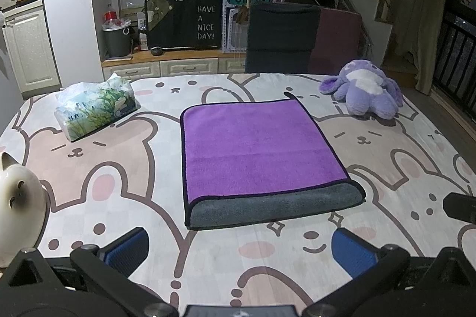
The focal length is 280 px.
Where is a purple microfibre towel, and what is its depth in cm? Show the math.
Position in the image: (259, 151)
Opposite edges: (181, 169), (337, 155)
Size in the image = √((337 - 181)² + (169 - 155)²) = 157 px
Actual size ≈ 30.1 cm
Distance = focal length × actual size / size in the image = 280 × 30.1 / 157 = 53.7 cm
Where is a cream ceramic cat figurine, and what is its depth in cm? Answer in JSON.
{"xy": [5, 210], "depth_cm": 28.3}
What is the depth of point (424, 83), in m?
2.50
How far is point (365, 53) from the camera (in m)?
2.30
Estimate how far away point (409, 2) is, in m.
2.22
